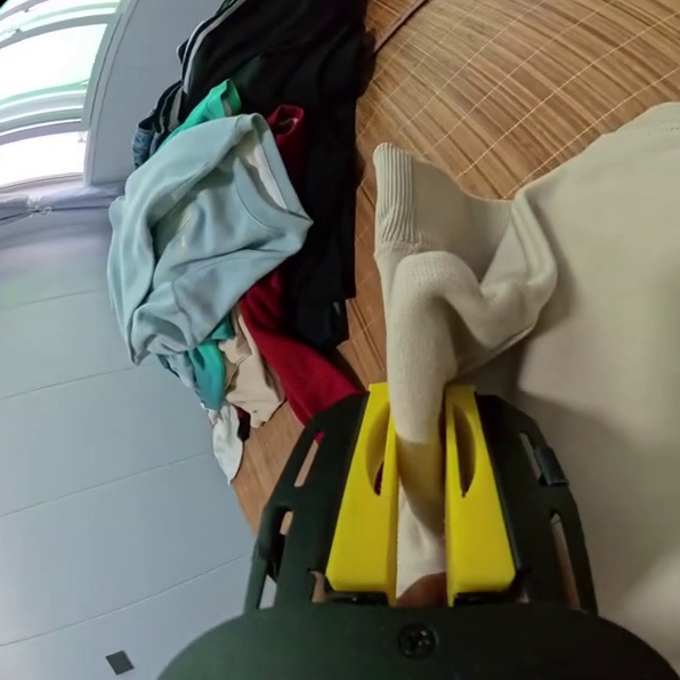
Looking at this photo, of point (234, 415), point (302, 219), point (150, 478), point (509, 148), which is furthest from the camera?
point (150, 478)

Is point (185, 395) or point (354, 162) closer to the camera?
point (354, 162)

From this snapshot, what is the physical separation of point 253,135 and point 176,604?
2036mm

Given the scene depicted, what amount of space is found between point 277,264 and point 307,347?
14.1 centimetres

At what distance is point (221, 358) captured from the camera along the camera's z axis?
29.09 inches

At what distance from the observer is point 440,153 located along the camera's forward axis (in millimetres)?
365

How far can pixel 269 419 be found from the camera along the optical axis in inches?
33.56

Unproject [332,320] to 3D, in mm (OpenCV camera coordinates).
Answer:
(-13, -33, 533)

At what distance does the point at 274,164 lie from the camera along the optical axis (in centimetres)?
45.5

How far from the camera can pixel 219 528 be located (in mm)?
1598

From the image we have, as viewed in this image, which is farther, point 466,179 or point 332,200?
point 332,200

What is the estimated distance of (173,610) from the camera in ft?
4.11

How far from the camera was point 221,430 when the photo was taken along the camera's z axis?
3.751 ft

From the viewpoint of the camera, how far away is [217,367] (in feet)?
2.49

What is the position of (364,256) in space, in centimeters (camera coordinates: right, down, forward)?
(3.4, -12.9, 49.0)

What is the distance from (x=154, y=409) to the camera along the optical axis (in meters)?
1.77

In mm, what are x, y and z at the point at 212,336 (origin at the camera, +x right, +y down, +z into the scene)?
(-257, -14, 639)

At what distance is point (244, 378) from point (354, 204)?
1.569ft

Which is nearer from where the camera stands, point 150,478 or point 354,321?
point 354,321

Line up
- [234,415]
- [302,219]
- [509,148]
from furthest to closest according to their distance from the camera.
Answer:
1. [234,415]
2. [302,219]
3. [509,148]

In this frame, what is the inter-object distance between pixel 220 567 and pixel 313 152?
6.385ft

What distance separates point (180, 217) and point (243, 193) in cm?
12.3

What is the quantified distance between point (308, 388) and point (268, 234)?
0.25 m
